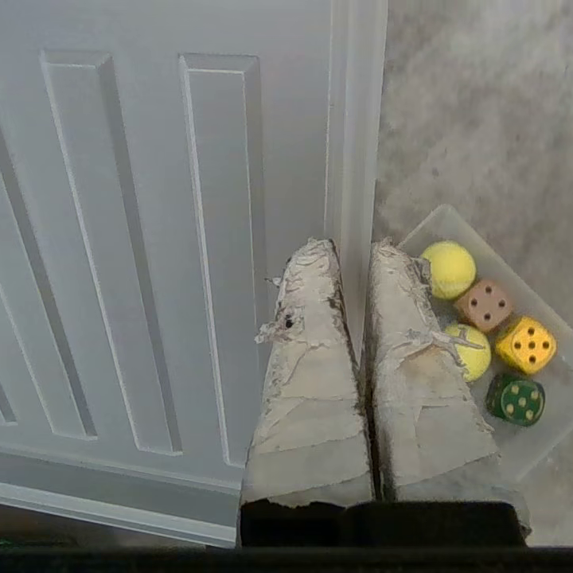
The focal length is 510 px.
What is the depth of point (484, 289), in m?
0.57
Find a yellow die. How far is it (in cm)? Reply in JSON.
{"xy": [526, 344], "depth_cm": 56.6}
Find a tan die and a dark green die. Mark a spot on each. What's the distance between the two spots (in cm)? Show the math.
Tan die: pixel (483, 305), depth ≈ 57.4 cm
Dark green die: pixel (516, 399), depth ≈ 56.1 cm
Offset in the image plane ≈ 10.7 cm
Depth offset = 57.4 - 56.1 = 1.3 cm
Distance = √(offset in the image plane² + depth offset²) = √(10.7² + 1.3²) = 10.8 cm
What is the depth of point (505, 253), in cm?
62.8
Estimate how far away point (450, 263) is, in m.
0.57
